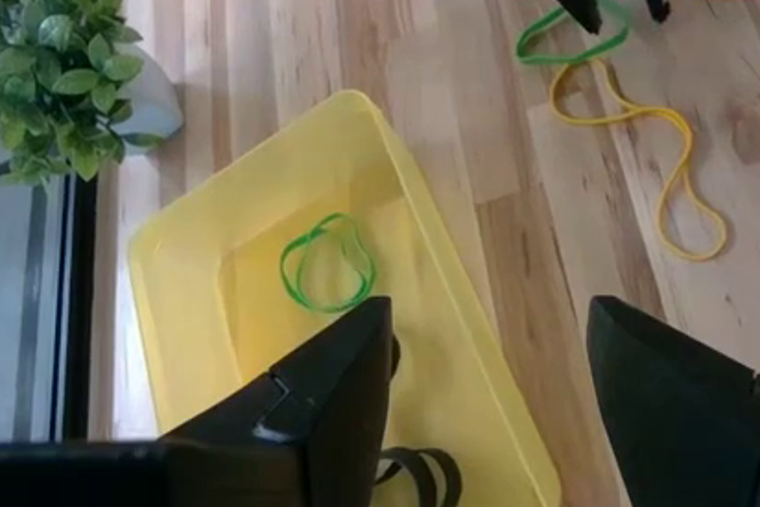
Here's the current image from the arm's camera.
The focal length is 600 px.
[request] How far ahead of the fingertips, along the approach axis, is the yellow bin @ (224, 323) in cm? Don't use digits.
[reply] Twenty-six centimetres
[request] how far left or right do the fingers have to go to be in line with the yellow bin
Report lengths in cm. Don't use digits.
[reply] Left sixteen centimetres
